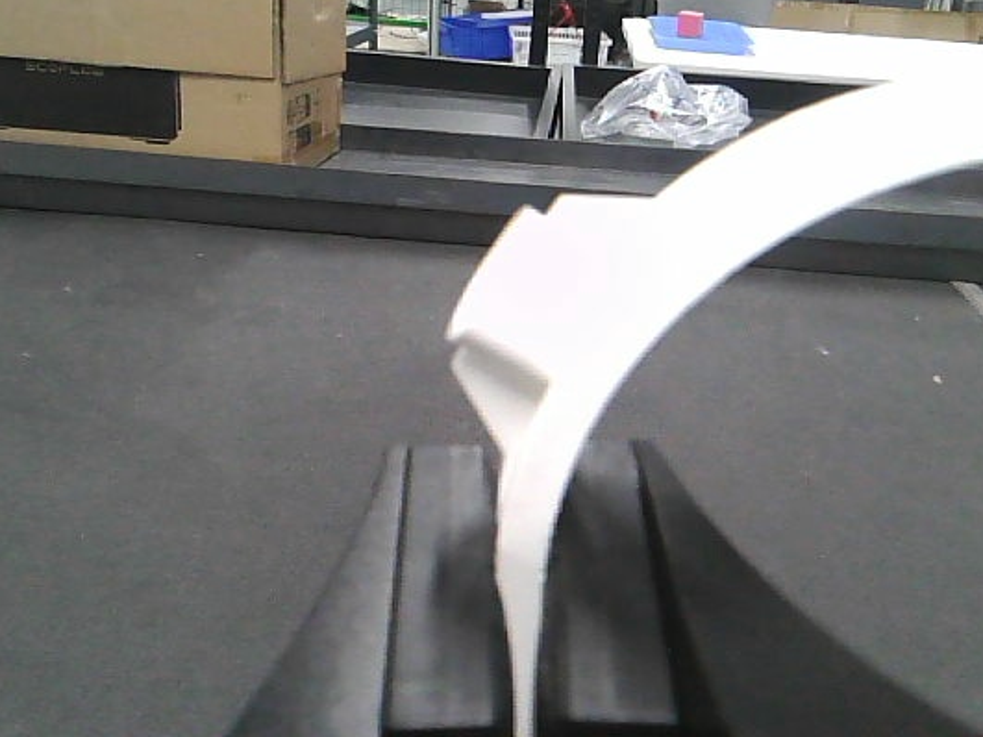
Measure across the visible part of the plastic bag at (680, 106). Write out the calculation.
True size ~ 26.3 cm
Opposite edges: (603, 99), (748, 113)
Size in the image = sqrt((748 - 603)**2 + (113 - 99)**2) = 146 px
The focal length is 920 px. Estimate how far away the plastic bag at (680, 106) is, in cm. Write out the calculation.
Depth = focal length * true size / size in the image = 920 * 26.3 / 146 = 165.7 cm
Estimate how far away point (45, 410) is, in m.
0.698
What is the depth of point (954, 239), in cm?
95.8
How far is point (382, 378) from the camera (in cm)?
76.2
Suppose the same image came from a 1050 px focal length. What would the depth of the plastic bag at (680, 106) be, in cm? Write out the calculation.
Depth = focal length * true size / size in the image = 1050 * 26.3 / 146 = 189.1 cm
